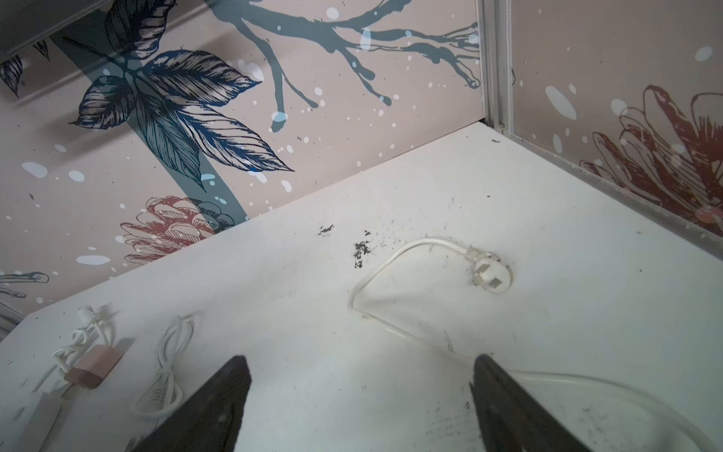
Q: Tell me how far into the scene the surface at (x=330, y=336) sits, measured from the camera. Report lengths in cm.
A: 27.3 cm.
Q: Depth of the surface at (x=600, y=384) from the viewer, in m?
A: 0.171 m.
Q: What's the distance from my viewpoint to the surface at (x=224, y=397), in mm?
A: 77 mm.
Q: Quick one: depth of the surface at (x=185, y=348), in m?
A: 0.337 m.
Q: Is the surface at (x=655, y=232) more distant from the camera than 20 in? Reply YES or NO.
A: NO.
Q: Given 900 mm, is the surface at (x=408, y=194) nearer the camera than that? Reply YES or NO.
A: YES.
